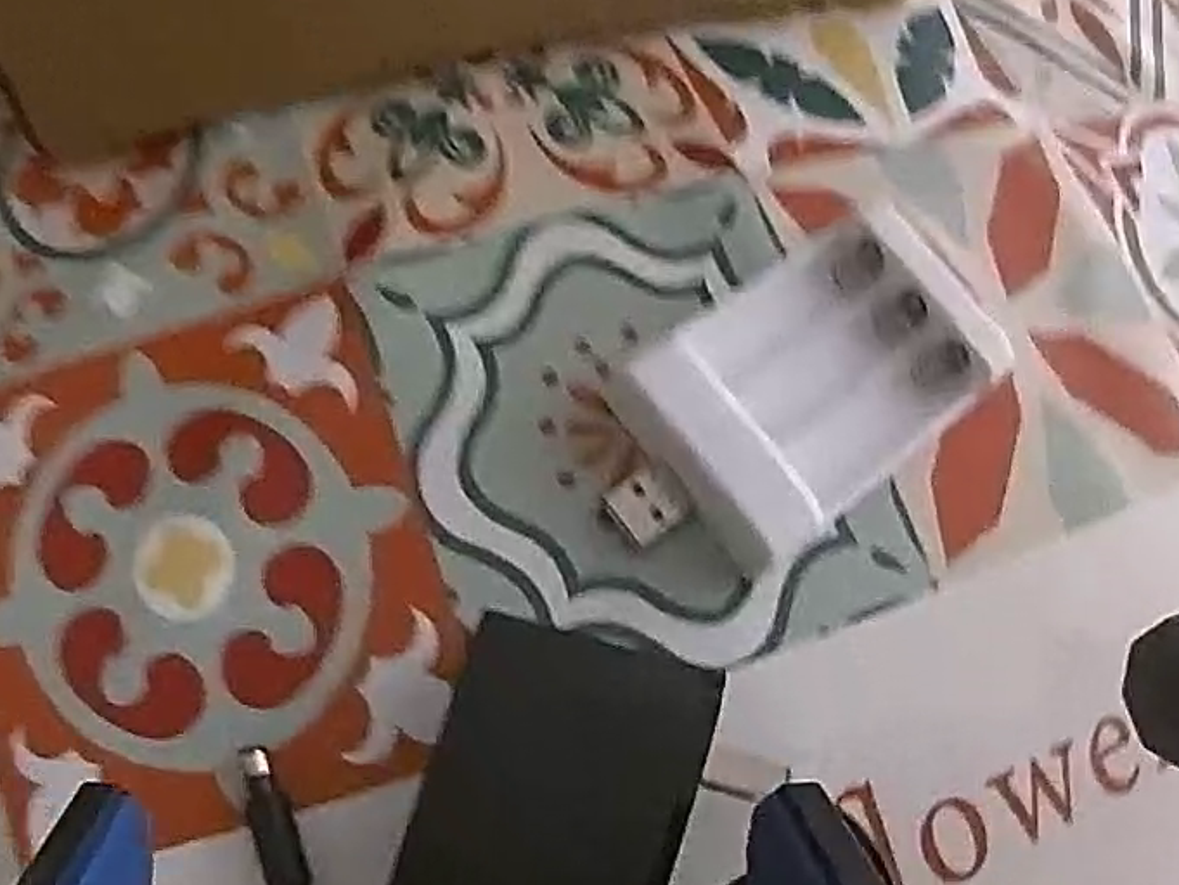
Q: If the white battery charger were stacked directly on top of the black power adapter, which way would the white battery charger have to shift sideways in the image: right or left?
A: Left
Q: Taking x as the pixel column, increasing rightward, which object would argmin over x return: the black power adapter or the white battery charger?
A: The black power adapter
